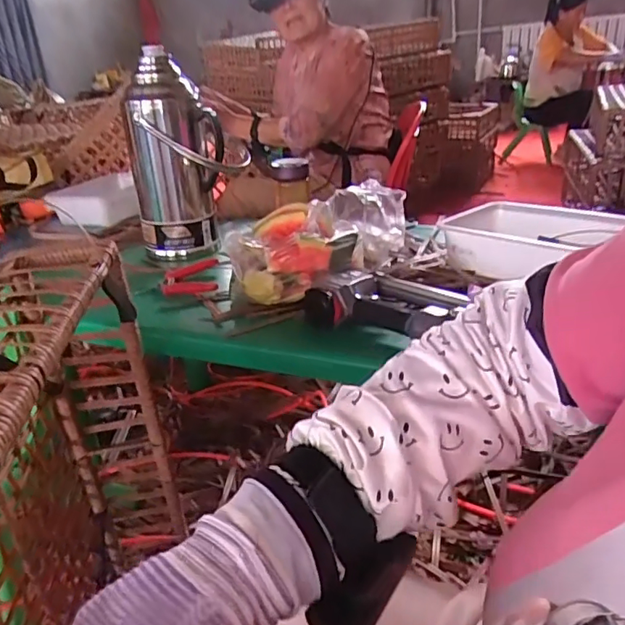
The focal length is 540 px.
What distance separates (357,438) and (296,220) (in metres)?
0.591

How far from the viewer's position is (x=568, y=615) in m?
0.195

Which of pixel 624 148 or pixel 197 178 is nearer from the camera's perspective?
pixel 197 178

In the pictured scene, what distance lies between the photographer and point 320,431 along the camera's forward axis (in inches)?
11.37

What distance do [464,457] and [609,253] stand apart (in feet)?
0.428

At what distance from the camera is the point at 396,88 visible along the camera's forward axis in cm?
249.1

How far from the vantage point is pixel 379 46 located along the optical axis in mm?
2337

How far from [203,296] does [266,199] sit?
2.771 ft

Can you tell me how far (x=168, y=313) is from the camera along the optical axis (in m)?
0.823

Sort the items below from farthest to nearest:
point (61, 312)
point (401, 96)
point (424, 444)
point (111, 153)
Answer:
1. point (401, 96)
2. point (111, 153)
3. point (61, 312)
4. point (424, 444)

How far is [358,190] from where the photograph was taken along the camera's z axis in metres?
1.018

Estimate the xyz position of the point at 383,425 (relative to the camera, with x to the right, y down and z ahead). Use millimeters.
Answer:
(38, 60, 285)

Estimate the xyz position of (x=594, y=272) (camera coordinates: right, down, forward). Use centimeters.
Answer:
(14.0, -2.0, 26.8)

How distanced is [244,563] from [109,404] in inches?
25.69

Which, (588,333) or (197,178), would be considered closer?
(588,333)

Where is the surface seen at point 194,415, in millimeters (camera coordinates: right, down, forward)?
(-326, 284, 1496)

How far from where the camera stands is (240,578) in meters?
0.235

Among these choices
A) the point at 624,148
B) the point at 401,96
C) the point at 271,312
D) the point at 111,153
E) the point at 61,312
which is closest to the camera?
the point at 61,312

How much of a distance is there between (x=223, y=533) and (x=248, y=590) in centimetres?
2.6

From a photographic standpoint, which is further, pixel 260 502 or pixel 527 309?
pixel 527 309

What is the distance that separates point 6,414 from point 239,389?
1163mm

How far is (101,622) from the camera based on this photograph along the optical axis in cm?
22.4

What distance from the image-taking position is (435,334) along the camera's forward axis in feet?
1.070
